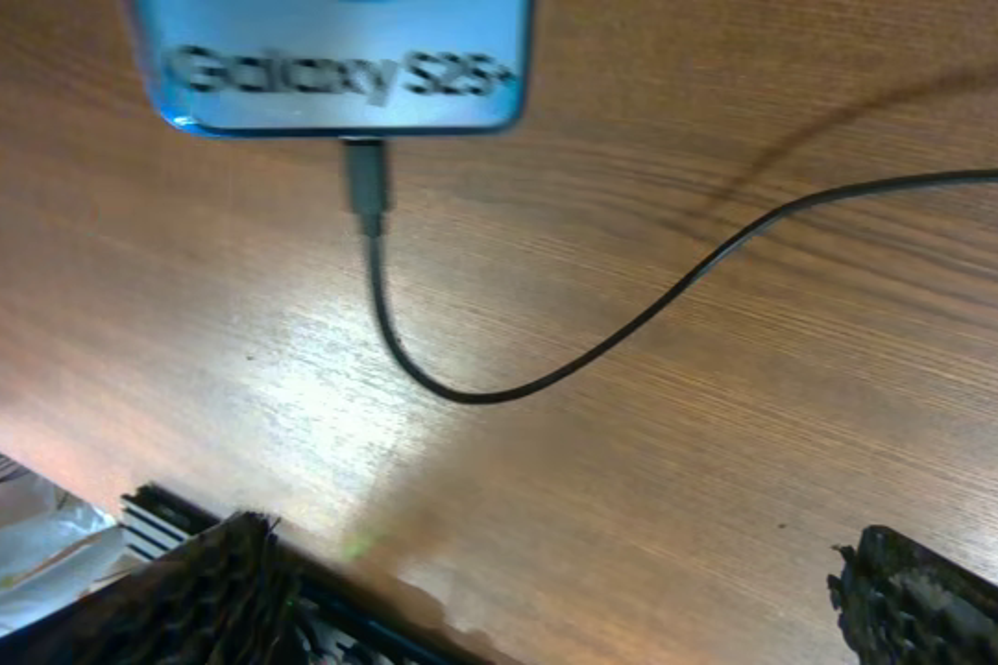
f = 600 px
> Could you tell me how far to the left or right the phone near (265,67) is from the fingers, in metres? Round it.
0.06m to the left, roughly.
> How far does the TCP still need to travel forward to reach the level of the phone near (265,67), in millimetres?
That'd be 58mm.
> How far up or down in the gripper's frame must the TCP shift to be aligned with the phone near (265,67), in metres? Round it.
It's 0.07m up in the gripper's frame.
